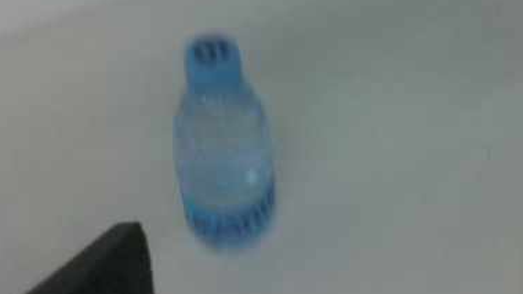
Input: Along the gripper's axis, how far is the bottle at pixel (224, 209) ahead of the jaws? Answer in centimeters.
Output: 24.4
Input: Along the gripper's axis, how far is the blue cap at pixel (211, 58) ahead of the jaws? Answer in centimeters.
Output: 22.5
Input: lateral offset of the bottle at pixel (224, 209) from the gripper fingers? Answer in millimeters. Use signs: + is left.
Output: 69
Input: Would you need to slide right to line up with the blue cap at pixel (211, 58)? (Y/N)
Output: N
